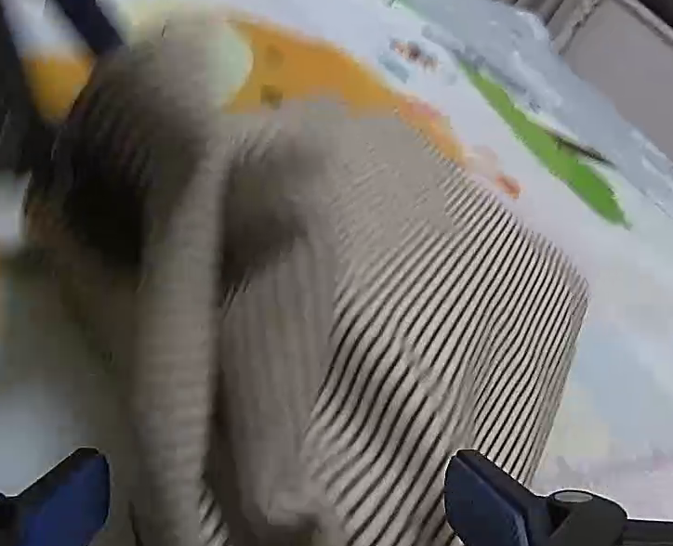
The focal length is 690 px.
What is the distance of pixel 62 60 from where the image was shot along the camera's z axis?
12.39 inches

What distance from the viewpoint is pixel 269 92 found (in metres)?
0.415

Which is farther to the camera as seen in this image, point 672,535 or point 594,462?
point 594,462

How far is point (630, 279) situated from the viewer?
524 millimetres

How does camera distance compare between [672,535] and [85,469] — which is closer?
[672,535]

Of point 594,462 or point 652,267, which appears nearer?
point 594,462

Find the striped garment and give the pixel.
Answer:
(405, 272)

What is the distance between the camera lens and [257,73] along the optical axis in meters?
0.431

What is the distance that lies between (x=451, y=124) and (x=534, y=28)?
1.003 meters

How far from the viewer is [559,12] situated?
2.160m

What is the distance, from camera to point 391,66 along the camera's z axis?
60.9 cm

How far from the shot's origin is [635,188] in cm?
83.5

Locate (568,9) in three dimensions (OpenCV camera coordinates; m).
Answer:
(0.795, -0.889, 2.139)

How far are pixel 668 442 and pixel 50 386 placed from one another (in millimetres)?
340

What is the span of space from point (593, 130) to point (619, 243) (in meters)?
0.459

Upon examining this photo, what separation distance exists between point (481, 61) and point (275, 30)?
419 millimetres

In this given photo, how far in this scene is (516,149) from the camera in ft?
2.041

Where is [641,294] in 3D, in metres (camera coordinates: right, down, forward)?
(0.243, 0.015, 0.513)
